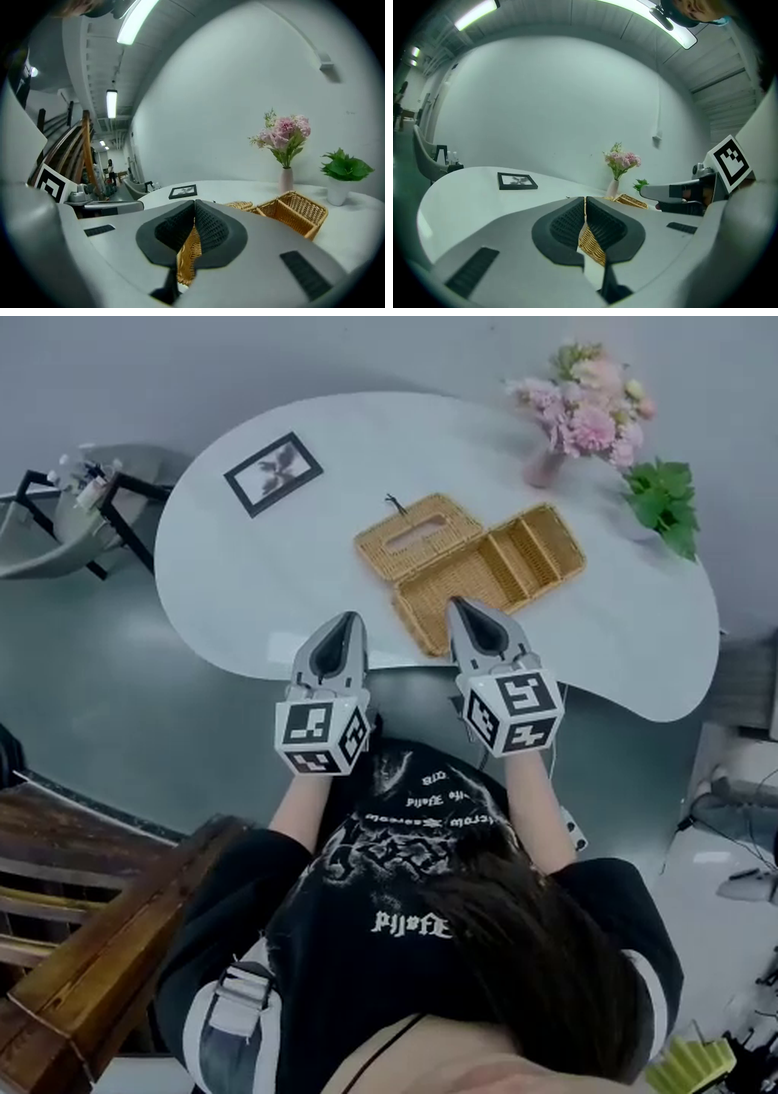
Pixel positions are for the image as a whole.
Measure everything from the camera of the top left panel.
What's the depth of the spot at pixel 213,84 in this frame?
(A) 22.0 in
(B) 12.5 in
(C) 7.1 in
Answer: A
Compute the depth of the spot at pixel 109,153 in camera coordinates.
(A) 150.3 in
(B) 246.7 in
Answer: A
Please determine whether the spot at pixel 172,195 is closer to the camera than the spot at pixel 205,115.
(A) Yes
(B) No
Answer: A
What's the range from the camera to the spot at pixel 177,166?
(A) 76.9 in
(B) 40.8 in
(C) 21.7 in
Answer: B
Camera distance of the spot at pixel 126,84?
(A) 30.8 in
(B) 60.7 in
Answer: B
Estimate the distance between the camera and the spot at pixel 195,72.
(A) 12.8 in
(B) 25.2 in
(C) 49.8 in
Answer: B
How distant is the spot at pixel 205,115 from the spot at pixel 126,84?
(A) 36.7 in
(B) 23.0 in
(C) 93.3 in
(D) 58.5 in
Answer: C
